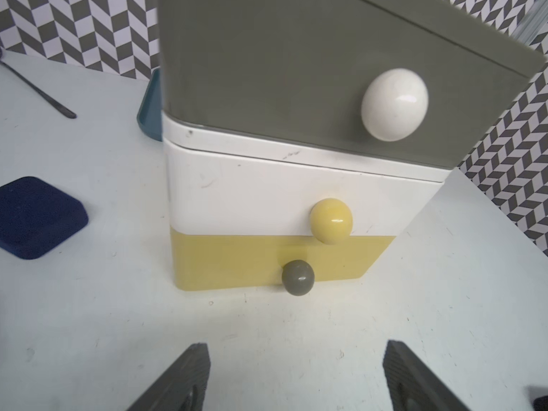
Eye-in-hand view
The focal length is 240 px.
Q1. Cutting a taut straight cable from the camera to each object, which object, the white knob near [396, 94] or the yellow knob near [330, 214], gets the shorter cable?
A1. The white knob.

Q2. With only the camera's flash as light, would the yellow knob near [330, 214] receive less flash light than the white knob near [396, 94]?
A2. Yes.

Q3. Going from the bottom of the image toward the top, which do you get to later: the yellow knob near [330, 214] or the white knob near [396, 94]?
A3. The white knob.

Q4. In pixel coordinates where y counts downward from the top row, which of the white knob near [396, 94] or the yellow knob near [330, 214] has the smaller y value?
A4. The white knob.

